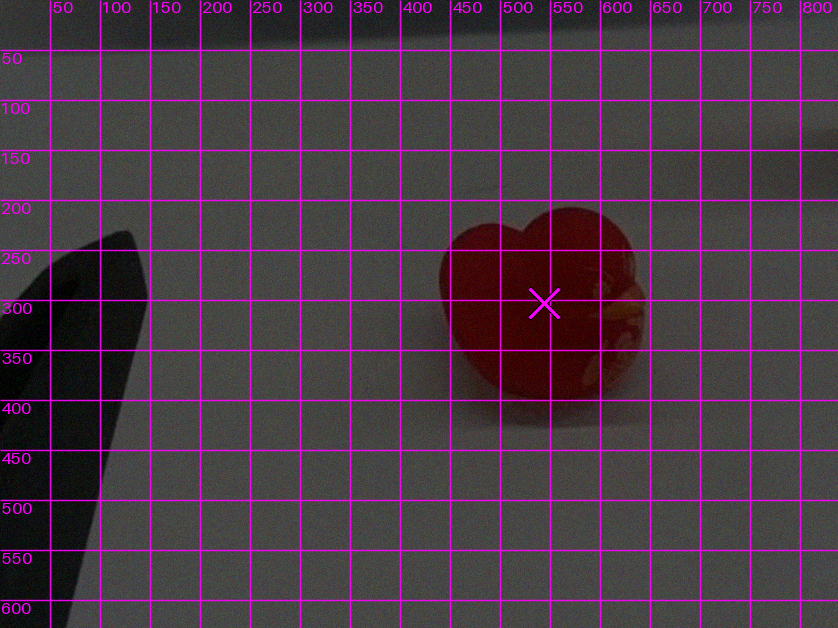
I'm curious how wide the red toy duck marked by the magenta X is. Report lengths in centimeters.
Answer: Maybe 4.4 centimeters.
